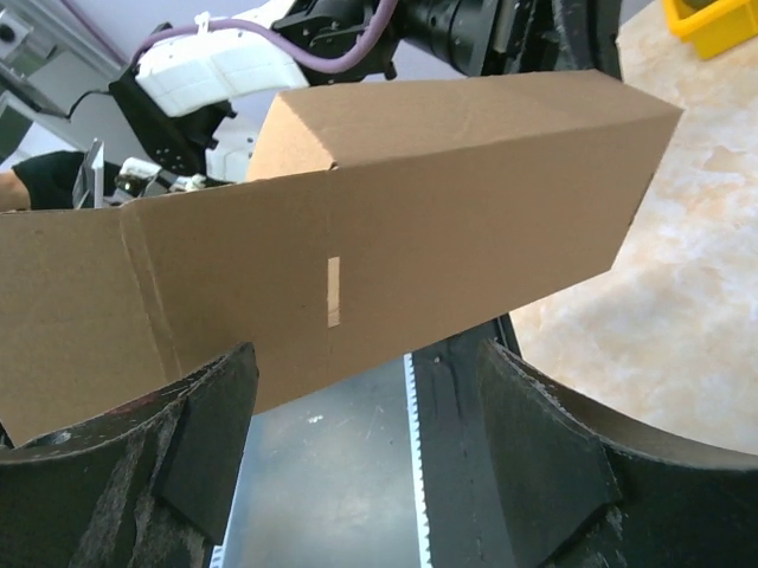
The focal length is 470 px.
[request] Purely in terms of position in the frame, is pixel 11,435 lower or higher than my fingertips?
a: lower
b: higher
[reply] a
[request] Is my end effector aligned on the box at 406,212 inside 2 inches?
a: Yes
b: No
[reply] a
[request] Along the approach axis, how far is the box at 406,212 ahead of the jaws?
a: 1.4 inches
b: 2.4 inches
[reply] a
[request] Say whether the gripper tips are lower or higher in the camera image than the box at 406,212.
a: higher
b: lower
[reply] b
